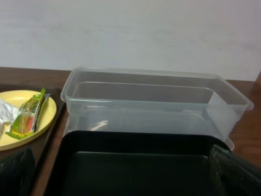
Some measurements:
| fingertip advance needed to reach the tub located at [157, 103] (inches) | 7 |
